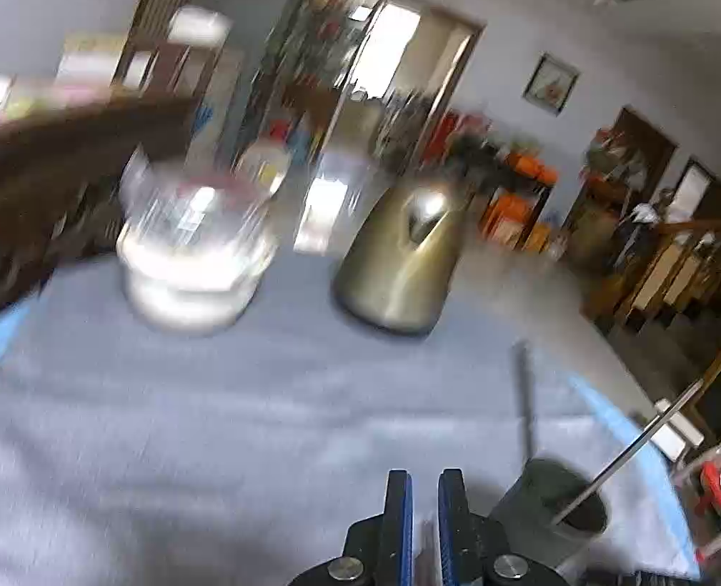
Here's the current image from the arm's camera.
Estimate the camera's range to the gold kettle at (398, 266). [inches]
22.2 in
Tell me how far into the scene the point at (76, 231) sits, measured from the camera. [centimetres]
51.1 cm
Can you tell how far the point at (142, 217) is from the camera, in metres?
0.431 m
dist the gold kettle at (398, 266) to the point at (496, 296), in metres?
2.305 m
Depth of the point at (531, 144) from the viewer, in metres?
4.357 m
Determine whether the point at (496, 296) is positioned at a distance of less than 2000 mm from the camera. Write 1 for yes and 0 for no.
0
